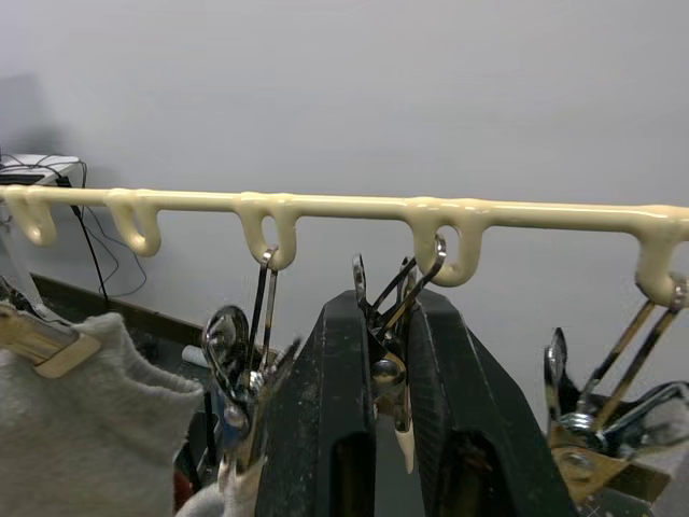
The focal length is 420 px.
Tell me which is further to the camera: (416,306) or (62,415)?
(62,415)

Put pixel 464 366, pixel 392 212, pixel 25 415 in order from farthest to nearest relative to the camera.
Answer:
pixel 25 415 > pixel 392 212 > pixel 464 366

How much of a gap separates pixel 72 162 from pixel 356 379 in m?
1.104

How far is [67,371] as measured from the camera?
154 mm

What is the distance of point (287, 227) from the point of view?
117 millimetres

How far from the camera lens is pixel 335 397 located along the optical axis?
64 mm

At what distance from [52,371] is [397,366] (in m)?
0.132

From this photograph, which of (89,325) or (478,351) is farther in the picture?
(89,325)

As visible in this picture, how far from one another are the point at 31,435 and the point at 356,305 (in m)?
0.142

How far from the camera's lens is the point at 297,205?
0.109 metres

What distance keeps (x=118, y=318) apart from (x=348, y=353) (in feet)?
0.407

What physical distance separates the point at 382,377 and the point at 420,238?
3.2 centimetres

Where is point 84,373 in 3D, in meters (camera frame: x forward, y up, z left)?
(0.157, -0.043, 0.098)

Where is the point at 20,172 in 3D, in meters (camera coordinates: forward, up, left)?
(0.916, 0.186, 0.715)

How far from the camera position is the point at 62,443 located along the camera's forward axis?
15.7cm

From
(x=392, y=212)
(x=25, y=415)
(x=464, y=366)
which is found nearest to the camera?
(x=464, y=366)

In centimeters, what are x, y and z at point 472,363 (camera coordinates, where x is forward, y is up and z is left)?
(7.1, -1.8, -2.1)

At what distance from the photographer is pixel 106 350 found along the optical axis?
0.158 m

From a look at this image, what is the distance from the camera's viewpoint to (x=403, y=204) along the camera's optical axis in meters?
0.096

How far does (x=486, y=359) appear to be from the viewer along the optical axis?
7.3 centimetres

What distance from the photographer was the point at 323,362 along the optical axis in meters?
0.071

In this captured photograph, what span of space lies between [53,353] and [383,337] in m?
0.127

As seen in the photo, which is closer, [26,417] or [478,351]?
[478,351]
